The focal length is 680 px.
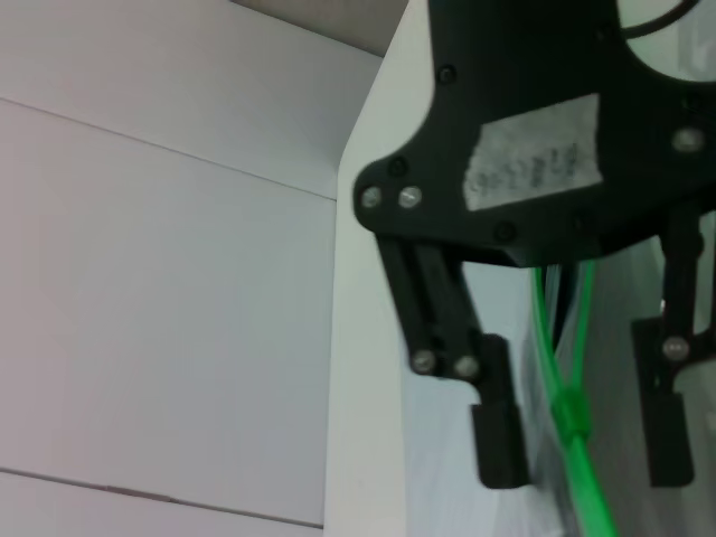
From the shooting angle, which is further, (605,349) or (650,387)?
(605,349)

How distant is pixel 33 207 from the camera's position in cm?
65.0

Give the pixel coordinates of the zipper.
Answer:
[545,335]

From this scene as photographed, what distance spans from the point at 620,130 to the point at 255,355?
19.94 inches

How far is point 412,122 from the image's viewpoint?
60.0 centimetres

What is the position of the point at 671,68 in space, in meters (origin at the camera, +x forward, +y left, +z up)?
(0.261, -0.122, 0.077)

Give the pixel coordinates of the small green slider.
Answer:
[571,413]

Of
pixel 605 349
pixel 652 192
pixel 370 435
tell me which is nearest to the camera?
pixel 652 192

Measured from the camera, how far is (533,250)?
156 millimetres

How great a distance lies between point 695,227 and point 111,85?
0.792 meters

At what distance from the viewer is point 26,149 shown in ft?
2.296

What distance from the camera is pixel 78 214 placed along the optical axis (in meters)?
0.665

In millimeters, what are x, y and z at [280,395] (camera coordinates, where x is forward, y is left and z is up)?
(598, 62, -109)

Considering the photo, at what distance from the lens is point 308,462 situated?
562 mm

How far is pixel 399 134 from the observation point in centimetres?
62.7

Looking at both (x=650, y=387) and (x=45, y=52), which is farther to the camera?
(x=45, y=52)

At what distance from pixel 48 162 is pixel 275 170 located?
24.8cm

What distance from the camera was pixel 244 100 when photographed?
892 mm
